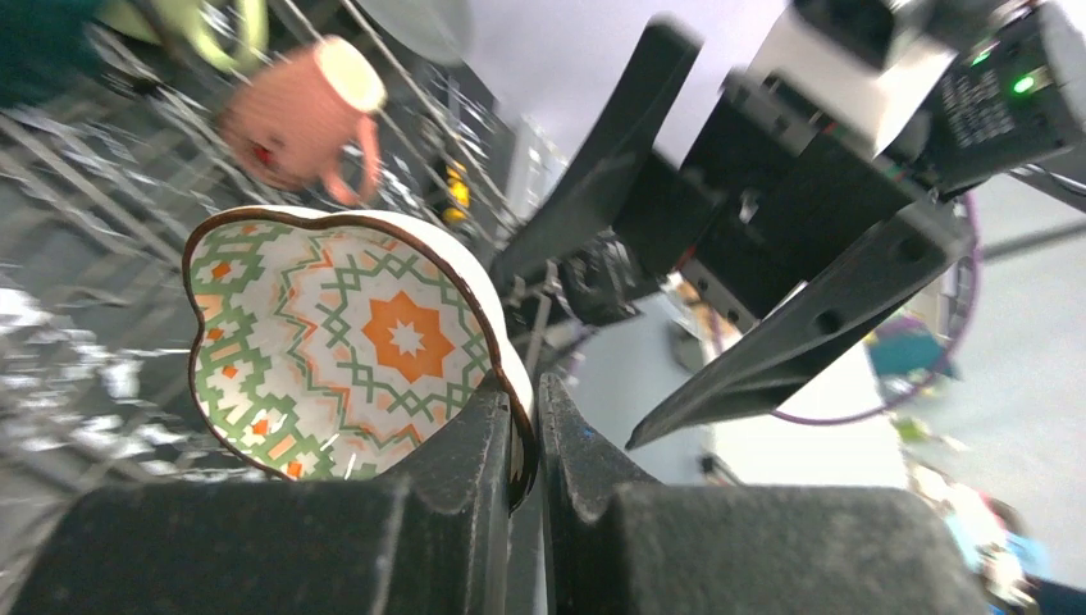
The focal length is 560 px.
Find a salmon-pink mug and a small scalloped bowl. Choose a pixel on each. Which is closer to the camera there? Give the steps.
Salmon-pink mug: pixel (306, 103), depth ≈ 32.6 cm
Small scalloped bowl: pixel (352, 340), depth ≈ 16.3 cm
Compare the depths: 16.3 < 32.6
Answer: small scalloped bowl
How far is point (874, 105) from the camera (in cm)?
18.7
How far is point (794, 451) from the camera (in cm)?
125.0
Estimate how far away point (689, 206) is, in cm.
24.0
